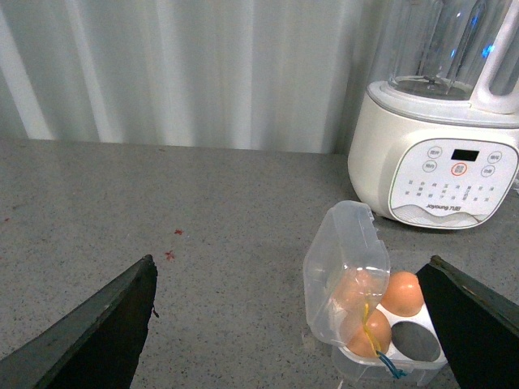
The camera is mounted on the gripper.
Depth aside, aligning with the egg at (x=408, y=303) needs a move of 127 mm right and 159 mm down.
